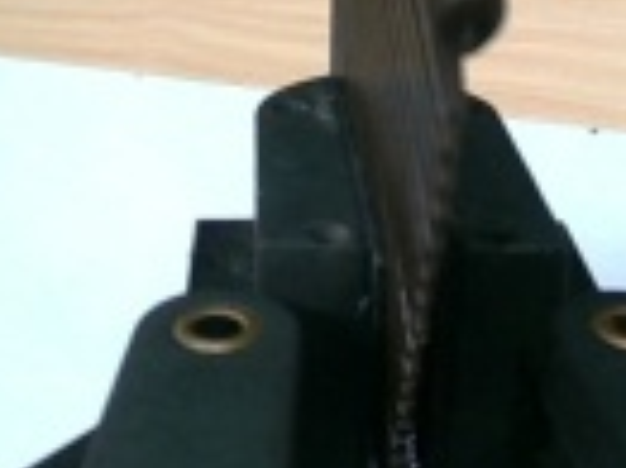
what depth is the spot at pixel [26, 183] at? Estimated at 0.422 meters.
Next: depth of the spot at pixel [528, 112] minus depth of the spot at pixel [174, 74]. I'd say -0.094 meters.
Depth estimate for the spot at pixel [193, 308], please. 0.076 meters.
